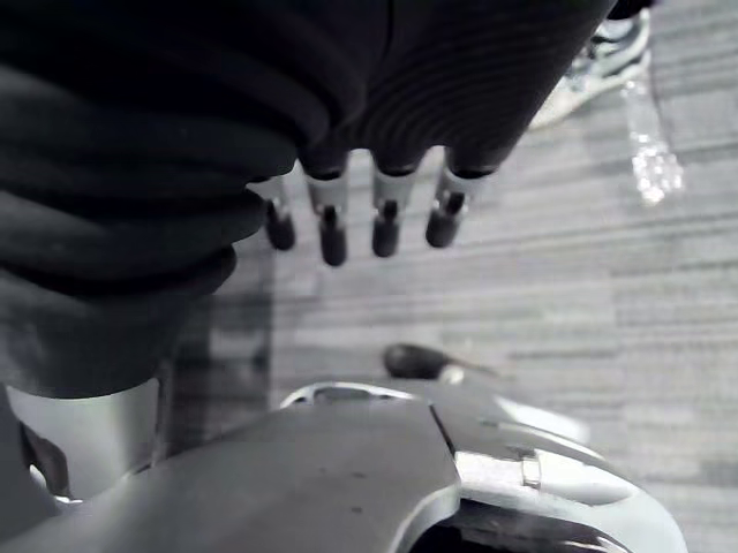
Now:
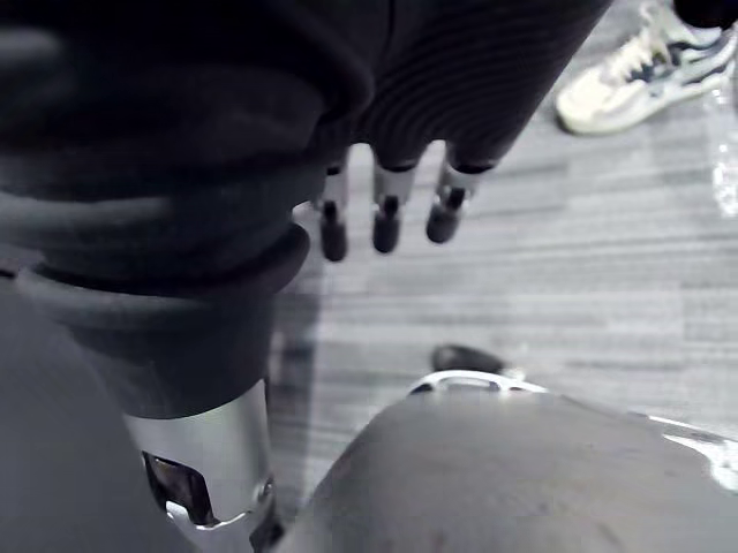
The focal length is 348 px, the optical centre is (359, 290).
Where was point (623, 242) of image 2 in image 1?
[555, 235]
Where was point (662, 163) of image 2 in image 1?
[590, 154]
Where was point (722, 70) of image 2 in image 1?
[638, 61]
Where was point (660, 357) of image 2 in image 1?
[594, 344]
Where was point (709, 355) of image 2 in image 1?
[640, 339]
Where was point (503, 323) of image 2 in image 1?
[447, 320]
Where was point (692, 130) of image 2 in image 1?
[615, 121]
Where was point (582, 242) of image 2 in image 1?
[518, 237]
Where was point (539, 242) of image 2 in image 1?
[477, 239]
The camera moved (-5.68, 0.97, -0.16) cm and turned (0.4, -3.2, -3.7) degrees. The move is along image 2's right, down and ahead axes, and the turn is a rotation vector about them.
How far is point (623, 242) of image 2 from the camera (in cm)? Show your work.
In image 1: (555, 235)
Lens distortion: small
With the camera's turn undone = (555, 235) rotated by (-0.4, 3.2, 3.7) degrees = (584, 249)
Parallax in x = 584 − 623 = -39 px
Pixels from centre = 584 − 359 = 225 px
Depth = (focal length × move right − pixels from centre × move ahead) / parallax = (348 × (-5.68) − 225 × (-0.16)) / (-39) = (-1976.64 − (-36)) / (-39) = -1940.64 / (-39) = 49.8 cm
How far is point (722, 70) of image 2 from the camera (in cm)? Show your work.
In image 1: (638, 61)
Lens distortion: too large to triangulate
Depth ≈ 47.3 cm
